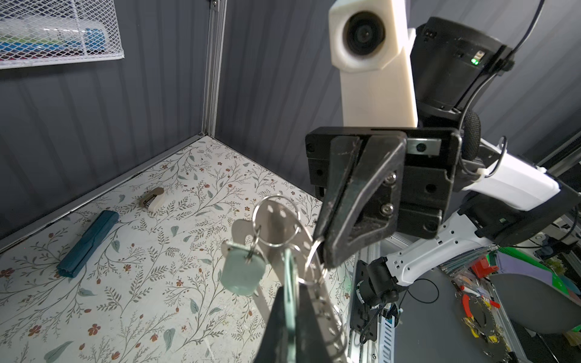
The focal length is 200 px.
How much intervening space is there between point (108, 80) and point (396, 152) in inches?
24.49

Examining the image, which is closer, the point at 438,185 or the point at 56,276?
the point at 438,185

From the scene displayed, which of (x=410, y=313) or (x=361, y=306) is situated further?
(x=410, y=313)

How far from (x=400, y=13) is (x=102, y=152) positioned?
2.282ft

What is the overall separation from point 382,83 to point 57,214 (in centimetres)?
70.0

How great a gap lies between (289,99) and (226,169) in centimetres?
32.6

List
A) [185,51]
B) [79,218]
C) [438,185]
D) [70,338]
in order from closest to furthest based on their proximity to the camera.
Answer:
[438,185] < [70,338] < [79,218] < [185,51]

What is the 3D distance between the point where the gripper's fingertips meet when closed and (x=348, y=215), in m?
0.047

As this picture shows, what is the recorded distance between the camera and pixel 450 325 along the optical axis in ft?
2.024

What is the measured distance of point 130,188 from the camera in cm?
57.2

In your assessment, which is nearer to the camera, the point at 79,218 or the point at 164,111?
the point at 79,218

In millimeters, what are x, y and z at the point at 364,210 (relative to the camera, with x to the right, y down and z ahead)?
(51, 19, 141)

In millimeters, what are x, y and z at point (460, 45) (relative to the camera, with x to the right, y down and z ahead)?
(133, -100, 160)

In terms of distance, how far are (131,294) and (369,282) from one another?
54.7 cm

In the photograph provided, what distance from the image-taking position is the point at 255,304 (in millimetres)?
480

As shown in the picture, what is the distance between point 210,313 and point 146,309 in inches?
4.86

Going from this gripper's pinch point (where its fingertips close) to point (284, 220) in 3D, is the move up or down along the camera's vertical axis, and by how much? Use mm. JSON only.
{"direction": "up", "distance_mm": 34}

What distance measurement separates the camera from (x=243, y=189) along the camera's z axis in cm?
71.2

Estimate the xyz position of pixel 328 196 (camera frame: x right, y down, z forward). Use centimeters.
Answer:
(2.1, 0.8, 11.3)

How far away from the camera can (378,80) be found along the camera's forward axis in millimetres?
122

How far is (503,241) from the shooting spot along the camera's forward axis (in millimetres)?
339

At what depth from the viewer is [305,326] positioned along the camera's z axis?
7.0cm

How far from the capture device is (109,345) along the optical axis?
359mm

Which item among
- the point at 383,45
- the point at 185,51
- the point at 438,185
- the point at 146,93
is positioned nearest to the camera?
the point at 383,45

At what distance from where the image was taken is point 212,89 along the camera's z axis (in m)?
0.781

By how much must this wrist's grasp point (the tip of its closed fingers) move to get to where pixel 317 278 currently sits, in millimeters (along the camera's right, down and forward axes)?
(14, -8, 1)

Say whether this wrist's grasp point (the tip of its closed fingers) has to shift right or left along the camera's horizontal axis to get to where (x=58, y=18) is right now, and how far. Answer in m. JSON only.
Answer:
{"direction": "left", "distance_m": 0.321}
